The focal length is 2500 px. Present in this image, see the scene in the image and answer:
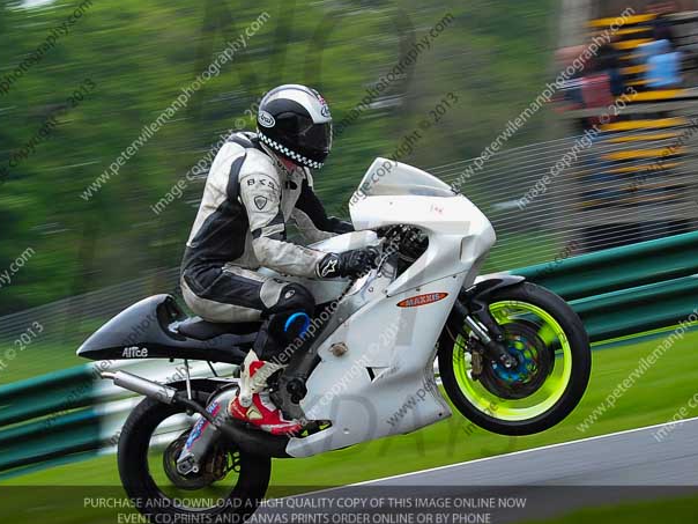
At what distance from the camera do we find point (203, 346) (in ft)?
40.0

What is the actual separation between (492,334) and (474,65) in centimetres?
2207

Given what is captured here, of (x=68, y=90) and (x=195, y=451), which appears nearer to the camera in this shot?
(x=195, y=451)

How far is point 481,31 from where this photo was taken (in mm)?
34085

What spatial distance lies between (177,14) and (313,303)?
24.1 m

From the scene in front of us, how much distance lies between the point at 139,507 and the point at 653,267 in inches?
239

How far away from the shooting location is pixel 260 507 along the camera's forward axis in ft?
43.2

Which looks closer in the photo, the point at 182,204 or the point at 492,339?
the point at 492,339

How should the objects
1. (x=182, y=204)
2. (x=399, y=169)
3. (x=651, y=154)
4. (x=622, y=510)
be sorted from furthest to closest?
(x=182, y=204), (x=651, y=154), (x=399, y=169), (x=622, y=510)

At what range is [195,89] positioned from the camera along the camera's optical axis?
1280 inches

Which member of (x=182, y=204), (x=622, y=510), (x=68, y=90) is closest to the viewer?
(x=622, y=510)

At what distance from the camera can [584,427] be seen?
14.0m

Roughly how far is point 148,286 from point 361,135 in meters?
12.5

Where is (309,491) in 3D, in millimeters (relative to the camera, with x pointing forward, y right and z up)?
(13660, -217, -1247)

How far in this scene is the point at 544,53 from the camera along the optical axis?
3398 cm

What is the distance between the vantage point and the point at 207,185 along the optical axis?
12.1 metres

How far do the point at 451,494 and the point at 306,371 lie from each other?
36.1 inches

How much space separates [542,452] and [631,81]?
8714 mm

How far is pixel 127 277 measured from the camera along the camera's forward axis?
1102 inches

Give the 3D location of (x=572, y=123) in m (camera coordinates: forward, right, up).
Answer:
(21.75, 1.94, 1.20)

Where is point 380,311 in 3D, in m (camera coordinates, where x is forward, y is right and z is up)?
(11.76, 0.15, -0.23)

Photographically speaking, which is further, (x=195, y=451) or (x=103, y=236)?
(x=103, y=236)

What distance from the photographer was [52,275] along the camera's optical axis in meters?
30.5
